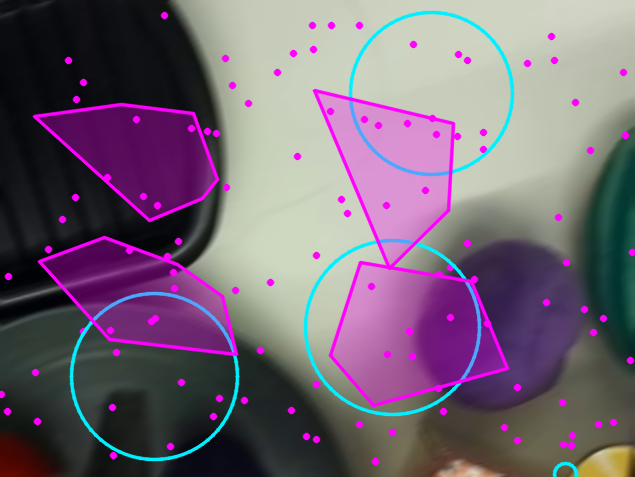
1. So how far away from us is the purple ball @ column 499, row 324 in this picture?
Approximately 41.6 centimetres.
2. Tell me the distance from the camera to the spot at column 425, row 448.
Approximately 44.2 centimetres.
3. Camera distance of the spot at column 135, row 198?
Approximately 44.5 centimetres.
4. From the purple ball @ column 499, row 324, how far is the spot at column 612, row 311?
Approximately 6.4 centimetres.
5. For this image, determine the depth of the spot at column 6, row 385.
Approximately 45.4 centimetres.
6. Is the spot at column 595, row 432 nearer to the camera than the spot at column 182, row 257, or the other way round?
The spot at column 182, row 257.
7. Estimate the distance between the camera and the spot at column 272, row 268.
Approximately 46.3 centimetres.
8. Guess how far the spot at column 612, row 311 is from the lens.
Approximately 44.4 centimetres.
